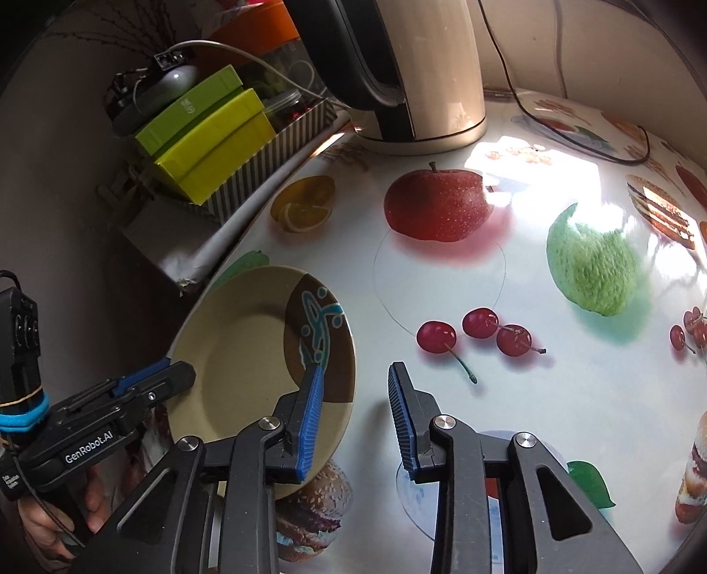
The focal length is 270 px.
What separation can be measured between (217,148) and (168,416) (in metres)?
0.285

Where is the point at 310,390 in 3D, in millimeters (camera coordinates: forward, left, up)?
(98, 16, -34)

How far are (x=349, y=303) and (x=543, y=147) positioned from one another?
23.1 cm

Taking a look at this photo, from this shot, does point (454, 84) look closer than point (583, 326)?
No

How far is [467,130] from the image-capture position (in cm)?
19.4

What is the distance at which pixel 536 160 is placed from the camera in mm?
171

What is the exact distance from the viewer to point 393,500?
0.103 metres

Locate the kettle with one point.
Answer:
[433,66]

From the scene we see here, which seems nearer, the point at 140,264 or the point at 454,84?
the point at 454,84

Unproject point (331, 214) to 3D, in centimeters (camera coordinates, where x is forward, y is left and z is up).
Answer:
(20.9, 1.7, 6.8)

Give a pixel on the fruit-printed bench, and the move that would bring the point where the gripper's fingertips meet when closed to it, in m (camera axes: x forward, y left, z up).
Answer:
(442, 274), offset (0.023, -0.051, 0.051)

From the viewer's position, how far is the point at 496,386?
114 mm

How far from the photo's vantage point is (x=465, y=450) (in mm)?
63

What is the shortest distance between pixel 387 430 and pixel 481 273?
0.101 meters

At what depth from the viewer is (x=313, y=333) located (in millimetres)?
144

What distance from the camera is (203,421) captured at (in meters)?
0.148

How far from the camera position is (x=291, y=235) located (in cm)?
21.1

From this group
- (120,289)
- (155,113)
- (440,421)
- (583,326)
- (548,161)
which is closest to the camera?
(440,421)

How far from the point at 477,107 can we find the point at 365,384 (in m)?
0.249
